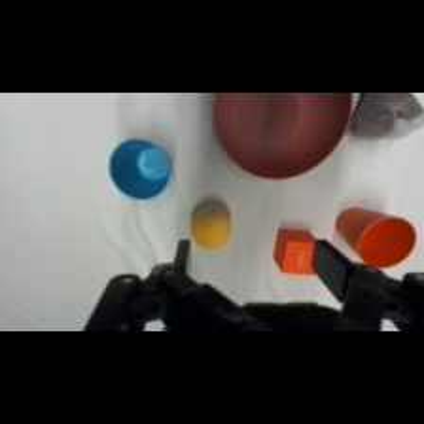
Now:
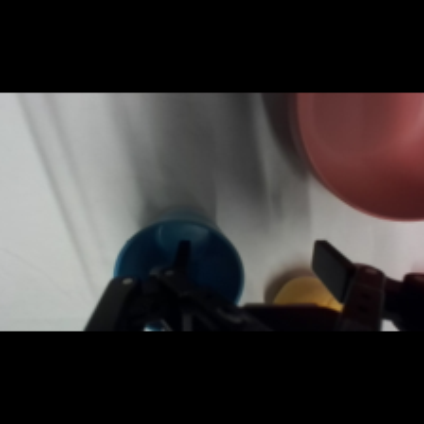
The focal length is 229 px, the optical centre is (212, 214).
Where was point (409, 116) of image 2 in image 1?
[290, 131]
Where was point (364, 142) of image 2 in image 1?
[263, 138]
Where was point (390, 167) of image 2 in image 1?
[274, 156]
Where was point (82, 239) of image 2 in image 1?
[97, 149]
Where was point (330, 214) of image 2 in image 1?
[239, 175]
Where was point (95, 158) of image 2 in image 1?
[117, 105]
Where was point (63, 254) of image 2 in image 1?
[83, 155]
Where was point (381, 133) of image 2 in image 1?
[273, 136]
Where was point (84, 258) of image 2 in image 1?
[95, 161]
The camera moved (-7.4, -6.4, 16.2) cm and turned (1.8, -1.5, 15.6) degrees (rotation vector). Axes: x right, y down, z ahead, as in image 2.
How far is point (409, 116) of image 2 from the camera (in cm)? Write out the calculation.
Same point in image 1: (290, 131)
Lens distortion: small
Without the rotation = (290, 131) rotated by (-1.8, 1.5, -15.6) degrees = (271, 120)
Disparity in x = 271 - 409 = -138 px
Pixels from centre = 271 - 212 = 59 px
Depth = (focal length * move right - pixels from centre * move ahead) / disparity = (229 * (-7.4) - 59 * 16.2) / (-138) = (-1694.6 - 955.8) / (-138) = -2650.4 / (-138) = 19.2 cm
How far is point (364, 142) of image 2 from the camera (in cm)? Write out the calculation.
Same point in image 1: (263, 138)
Lens distortion: small
Without the rotation = (263, 138) rotated by (-1.8, 1.5, -15.6) degrees = (247, 134)
Disparity in x = 247 - 364 = -117 px
Pixels from centre = 247 - 212 = 35 px
Depth = (focal length * move right - pixels from centre * move ahead) / disparity = (229 * (-7.4) - 35 * 16.2) / (-117) = (-1694.6 - 567) / (-117) = -2261.6 / (-117) = 19.3 cm
